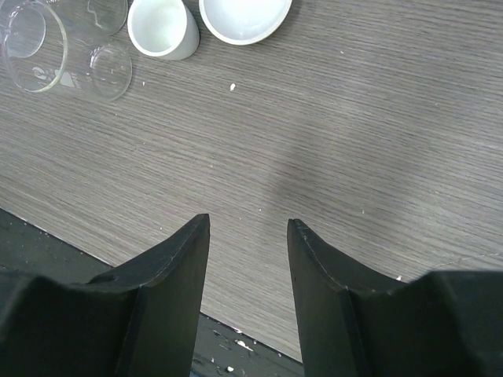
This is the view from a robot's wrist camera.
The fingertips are 8.9 cm off the table.
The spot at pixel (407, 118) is 0.0 cm above the table.
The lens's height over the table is 22.7 cm.
